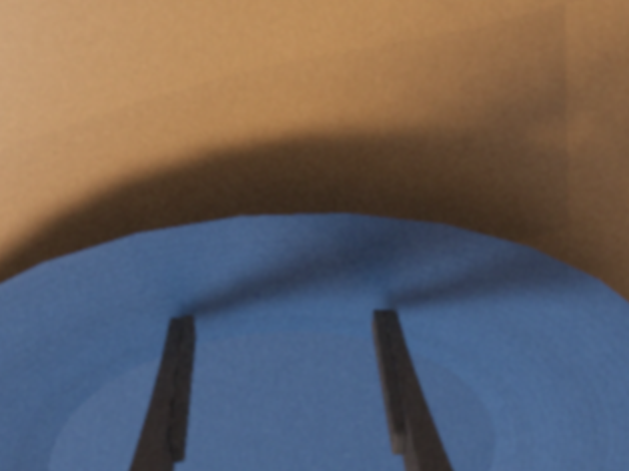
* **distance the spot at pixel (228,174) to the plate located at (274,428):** 86 millimeters
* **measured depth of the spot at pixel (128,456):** 204 millimeters
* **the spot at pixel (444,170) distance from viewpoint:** 153 millimeters
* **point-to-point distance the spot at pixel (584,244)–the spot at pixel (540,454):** 75 millimeters
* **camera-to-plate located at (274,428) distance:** 202 millimeters
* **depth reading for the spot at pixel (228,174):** 147 millimeters
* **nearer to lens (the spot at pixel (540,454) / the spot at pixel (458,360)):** the spot at pixel (458,360)
